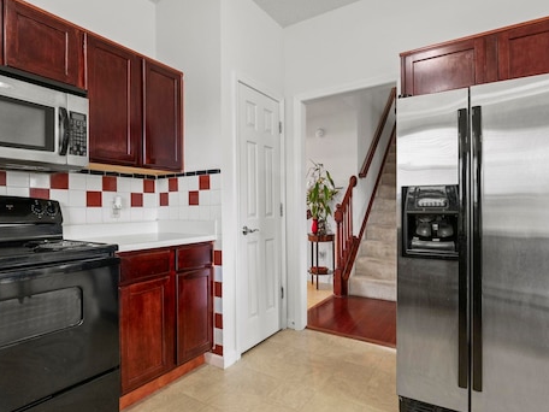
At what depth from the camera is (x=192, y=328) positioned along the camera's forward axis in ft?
7.32

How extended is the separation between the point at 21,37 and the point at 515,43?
2.60m

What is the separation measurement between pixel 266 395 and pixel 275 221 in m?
1.39

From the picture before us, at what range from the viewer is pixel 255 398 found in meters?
1.99

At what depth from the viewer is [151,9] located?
2.75m

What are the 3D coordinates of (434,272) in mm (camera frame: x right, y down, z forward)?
(800, 336, 1737)

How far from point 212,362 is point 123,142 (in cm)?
161

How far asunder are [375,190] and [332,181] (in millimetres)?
627

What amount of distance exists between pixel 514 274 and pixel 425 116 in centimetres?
85

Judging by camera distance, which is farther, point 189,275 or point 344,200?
point 344,200

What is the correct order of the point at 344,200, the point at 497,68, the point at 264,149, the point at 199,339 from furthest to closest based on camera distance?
the point at 344,200
the point at 264,149
the point at 199,339
the point at 497,68

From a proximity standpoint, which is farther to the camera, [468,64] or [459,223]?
[468,64]

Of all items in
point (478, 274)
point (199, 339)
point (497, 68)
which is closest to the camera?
point (478, 274)

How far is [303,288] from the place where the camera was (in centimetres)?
312

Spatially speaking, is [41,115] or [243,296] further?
[243,296]

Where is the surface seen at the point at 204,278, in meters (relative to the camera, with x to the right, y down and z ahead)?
(-0.49, 0.50, 2.34)

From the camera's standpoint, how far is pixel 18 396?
4.22 ft

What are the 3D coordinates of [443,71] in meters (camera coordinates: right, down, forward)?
(1.00, -0.79, 2.05)

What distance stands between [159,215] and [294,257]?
1235 mm

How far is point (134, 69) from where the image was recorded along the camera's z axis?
87.4 inches

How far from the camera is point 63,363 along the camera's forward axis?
1.42 metres

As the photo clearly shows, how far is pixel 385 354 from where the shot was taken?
2571mm

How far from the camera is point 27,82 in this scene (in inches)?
64.5
